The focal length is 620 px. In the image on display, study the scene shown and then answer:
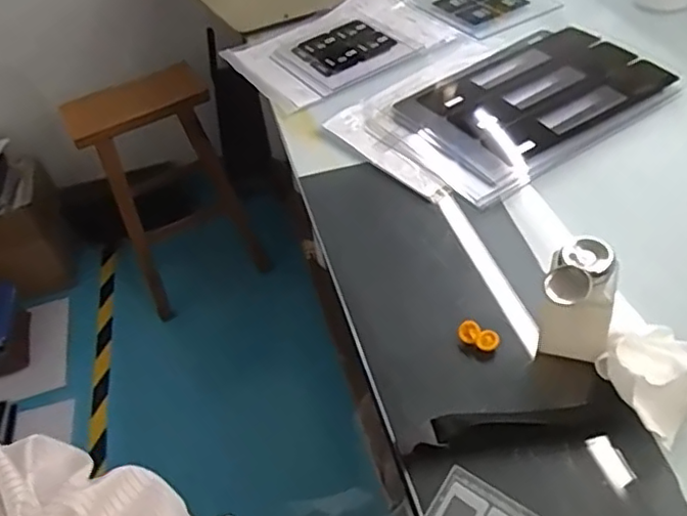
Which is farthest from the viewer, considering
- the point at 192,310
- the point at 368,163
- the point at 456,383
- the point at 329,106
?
the point at 192,310

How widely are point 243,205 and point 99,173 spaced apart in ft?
2.029

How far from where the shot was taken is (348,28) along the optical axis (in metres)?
1.053

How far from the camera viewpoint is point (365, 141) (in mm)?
815

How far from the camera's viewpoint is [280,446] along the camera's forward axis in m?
2.042

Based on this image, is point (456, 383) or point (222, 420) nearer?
point (456, 383)

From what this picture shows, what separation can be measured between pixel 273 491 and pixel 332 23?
1526mm

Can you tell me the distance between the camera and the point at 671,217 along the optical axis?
2.660ft

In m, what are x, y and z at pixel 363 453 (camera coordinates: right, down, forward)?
(0.038, 0.372, 1.187)

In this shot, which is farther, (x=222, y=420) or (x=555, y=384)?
(x=222, y=420)

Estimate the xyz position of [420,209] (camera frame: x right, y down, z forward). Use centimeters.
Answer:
(8.7, -5.5, 70.4)

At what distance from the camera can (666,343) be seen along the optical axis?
493 mm

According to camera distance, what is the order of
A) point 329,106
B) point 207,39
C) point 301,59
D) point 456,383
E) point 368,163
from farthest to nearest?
point 207,39 → point 301,59 → point 329,106 → point 368,163 → point 456,383

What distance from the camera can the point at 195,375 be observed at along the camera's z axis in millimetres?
2023

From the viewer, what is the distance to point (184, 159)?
192.6 centimetres

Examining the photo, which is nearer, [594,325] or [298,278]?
[594,325]

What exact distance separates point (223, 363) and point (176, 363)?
0.499 ft

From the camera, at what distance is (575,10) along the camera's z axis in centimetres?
132.8

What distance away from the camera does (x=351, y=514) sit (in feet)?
3.808

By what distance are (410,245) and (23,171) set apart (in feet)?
5.666

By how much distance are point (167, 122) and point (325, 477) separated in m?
1.204

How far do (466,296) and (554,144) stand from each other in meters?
0.262

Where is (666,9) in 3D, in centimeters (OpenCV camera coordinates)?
(50.8, -39.0, 97.8)
